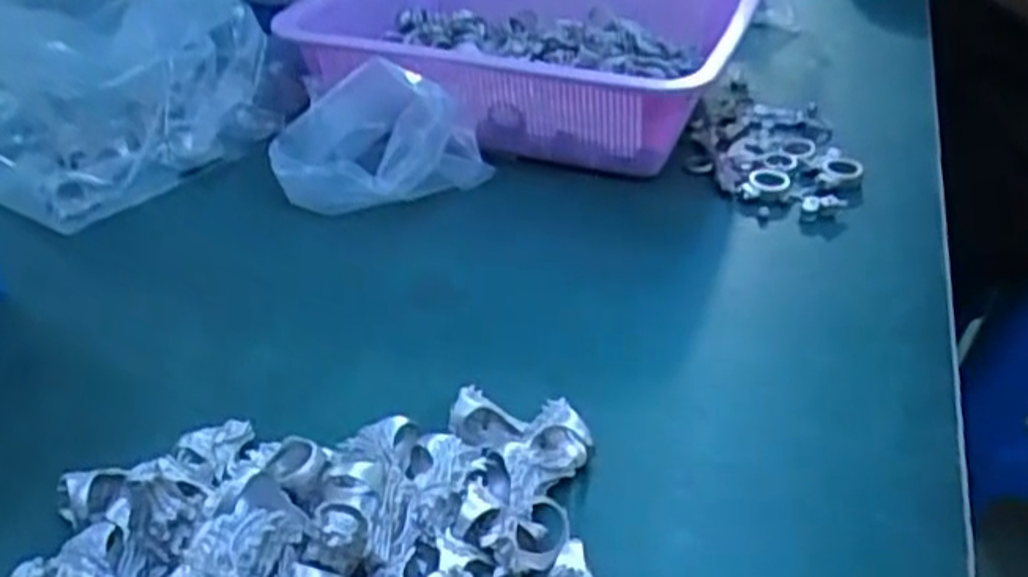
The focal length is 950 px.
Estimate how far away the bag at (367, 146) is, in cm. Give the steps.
Edges: (289, 201), (456, 104)
True size ~ 11.6 cm
Apparent size = sqrt((456 - 289)**2 + (201 - 104)**2) = 193 px
Depth = focal length * true size / apparent size = 950 * 11.6 / 193 = 57.1 cm
